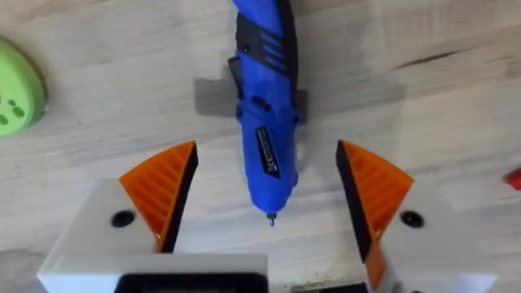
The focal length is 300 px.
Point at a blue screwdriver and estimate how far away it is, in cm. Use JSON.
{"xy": [263, 63], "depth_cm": 22.5}
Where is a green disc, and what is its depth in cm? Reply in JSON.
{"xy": [22, 98], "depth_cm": 25.4}
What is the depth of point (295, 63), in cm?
23.5
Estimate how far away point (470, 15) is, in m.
0.244
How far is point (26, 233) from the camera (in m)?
0.352
